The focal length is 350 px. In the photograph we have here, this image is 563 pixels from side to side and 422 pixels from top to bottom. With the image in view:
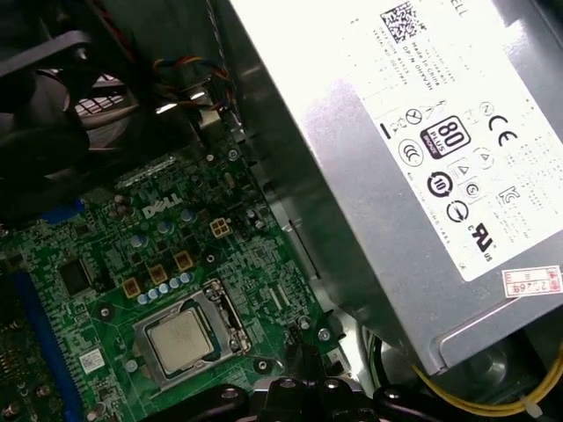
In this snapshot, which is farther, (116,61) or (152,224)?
(152,224)

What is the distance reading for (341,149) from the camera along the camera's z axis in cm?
9.3

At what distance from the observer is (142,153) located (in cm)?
17.8

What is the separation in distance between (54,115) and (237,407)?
4.75 inches

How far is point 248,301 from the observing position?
0.227 metres

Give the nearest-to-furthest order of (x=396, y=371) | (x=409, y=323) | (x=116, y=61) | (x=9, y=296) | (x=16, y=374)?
(x=409, y=323), (x=116, y=61), (x=16, y=374), (x=9, y=296), (x=396, y=371)

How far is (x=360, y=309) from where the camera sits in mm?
139

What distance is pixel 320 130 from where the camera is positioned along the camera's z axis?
93 millimetres

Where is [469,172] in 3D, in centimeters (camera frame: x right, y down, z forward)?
(5.0, -1.1, 9.2)

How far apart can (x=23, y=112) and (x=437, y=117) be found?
0.137 m

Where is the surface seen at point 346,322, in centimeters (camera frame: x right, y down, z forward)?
(4.4, 7.2, 23.5)

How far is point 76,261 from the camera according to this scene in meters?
0.226

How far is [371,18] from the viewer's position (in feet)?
0.315

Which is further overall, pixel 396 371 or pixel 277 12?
pixel 396 371

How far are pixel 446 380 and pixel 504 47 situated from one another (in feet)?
0.706

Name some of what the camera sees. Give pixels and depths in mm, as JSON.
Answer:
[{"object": "cpu", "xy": [182, 341], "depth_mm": 218}, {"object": "grey power supply", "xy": [396, 158], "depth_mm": 92}]

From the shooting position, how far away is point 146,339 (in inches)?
8.63
